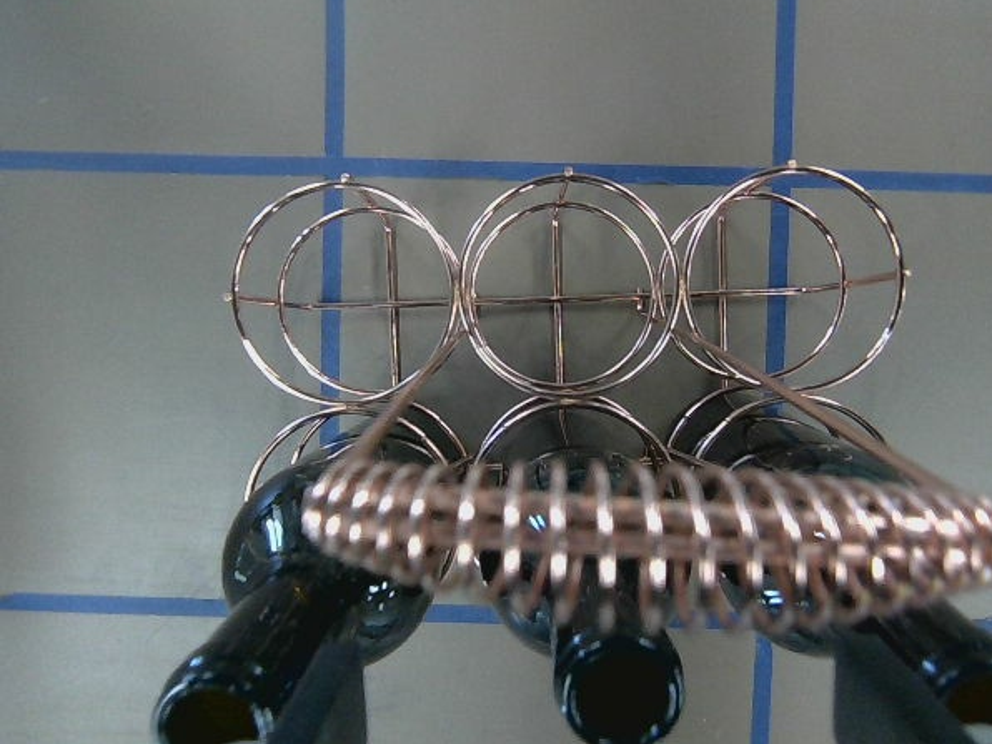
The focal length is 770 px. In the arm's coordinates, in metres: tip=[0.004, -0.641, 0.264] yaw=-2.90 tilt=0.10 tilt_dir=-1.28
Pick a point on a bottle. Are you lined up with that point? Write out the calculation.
Bottle: at (293, 598)
Spot straight below the gripper: (593, 652)
Error right in the picture ≈ -0.073 m
Error up in the picture ≈ 0.005 m
Picture right, in the arm's axes = (cos(yaw), sin(yaw)) = (cos(-2.90), sin(-2.90)) = (-0.971, -0.239)
Picture up, in the arm's axes = (-sin(yaw), cos(yaw)) = (0.239, -0.971)
Move = error right × picture right + error up × picture up = -0.073 × (-0.971, -0.239) + 0.005 × (0.239, -0.971) = (0.072, 0.013) m
Target = tip + move = (0.004, -0.641) + (0.072, 0.013) = (0.076, -0.628) m
Distance to move = √(0.072² + 0.013²) = 0.073 m
Lined up (within 0.02 m)? 0.073 ≥ 0.02, so no
